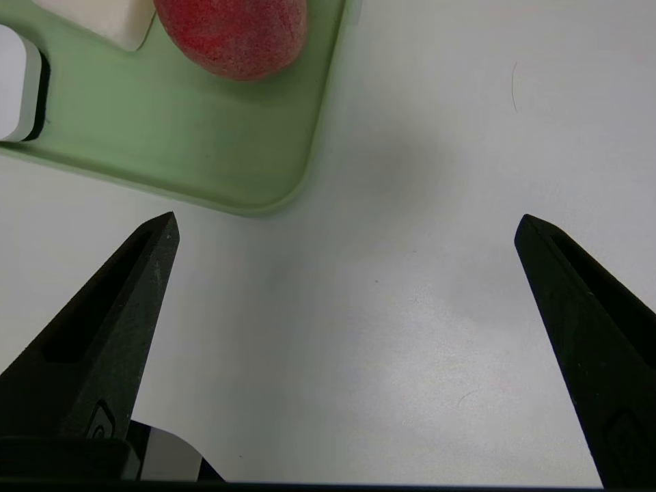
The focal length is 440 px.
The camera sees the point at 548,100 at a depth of 8.9 inches.
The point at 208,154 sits 9.6 inches from the camera.
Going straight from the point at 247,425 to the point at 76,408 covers 8.3 inches.
